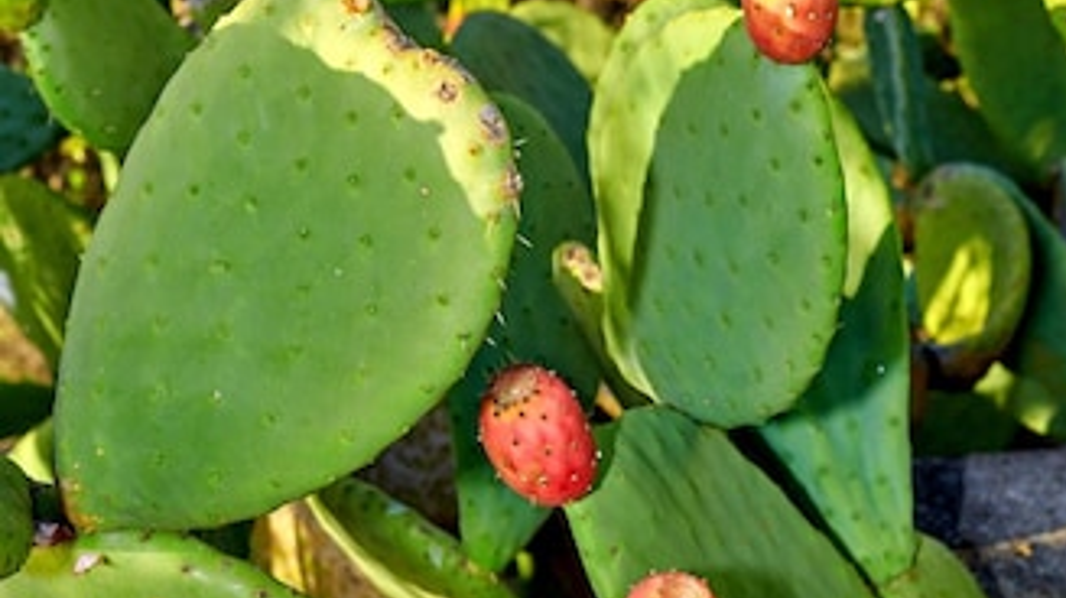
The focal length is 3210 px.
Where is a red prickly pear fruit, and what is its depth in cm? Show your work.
Location: (537, 437)
Edge pixels: (505, 368), (570, 498)
Size in the image = √((570 - 505)² + (498 - 368)²) = 145 px
Actual size ≈ 7.0 cm
Depth = focal length × actual size / size in the image = 3210 × 7.0 / 145 = 155.0 cm
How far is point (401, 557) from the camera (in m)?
1.71
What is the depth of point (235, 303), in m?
1.57
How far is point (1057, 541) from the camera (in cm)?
195.4
